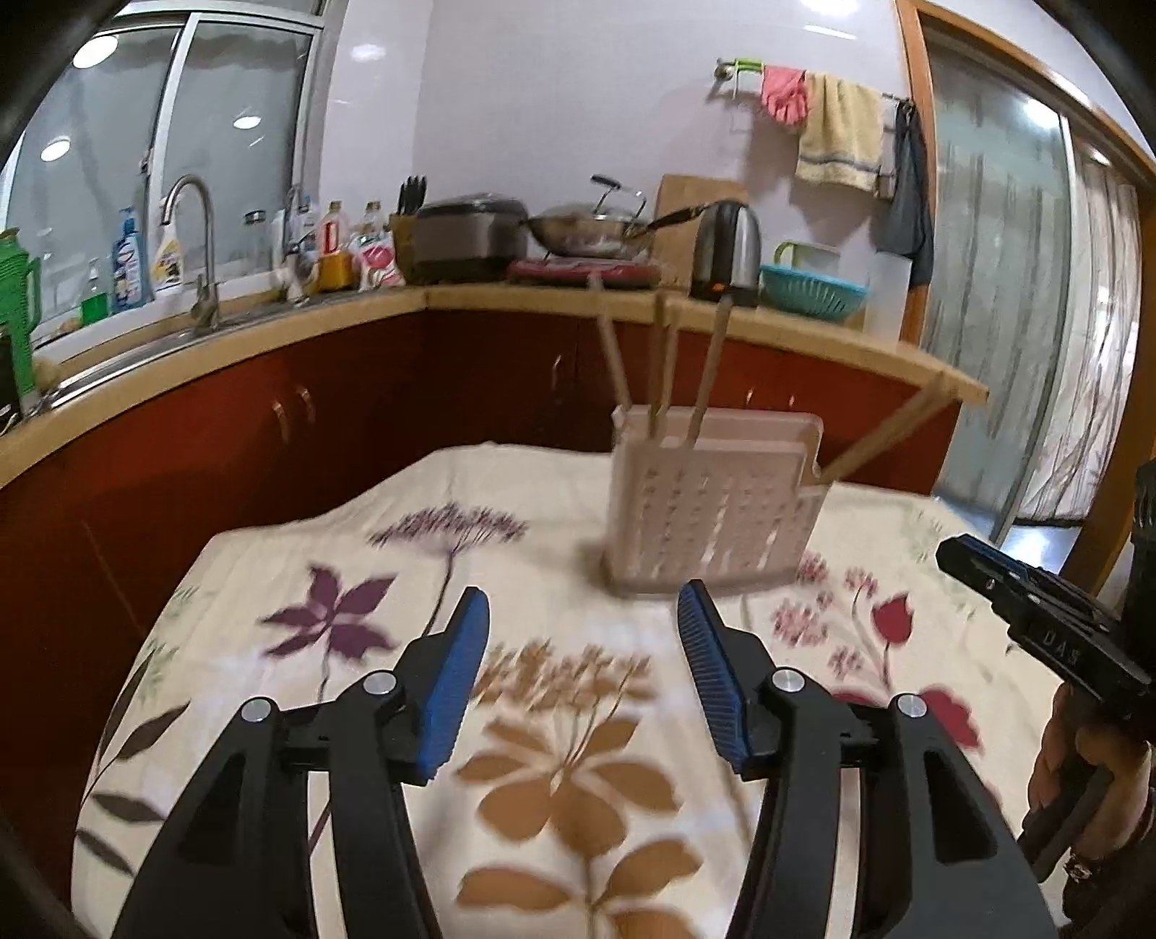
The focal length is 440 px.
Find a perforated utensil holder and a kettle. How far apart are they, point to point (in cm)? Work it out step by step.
Perforated utensil holder: pixel (724, 513), depth: about 31.9 cm
Kettle: pixel (728, 245), depth: about 73.6 cm
Difference in the image plane: about 51.8 cm
Depth difference = 73.6 - 31.9 = 41.7 cm
Total distance = sqrt(difference in the image plane^2 + depth difference^2) = sqrt(51.8^2 + 41.7^2) = 66.5 cm
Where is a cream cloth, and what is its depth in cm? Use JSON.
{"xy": [584, 807], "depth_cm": 20.3}
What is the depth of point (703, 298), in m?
0.818
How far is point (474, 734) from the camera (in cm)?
24.0
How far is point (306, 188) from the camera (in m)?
0.963
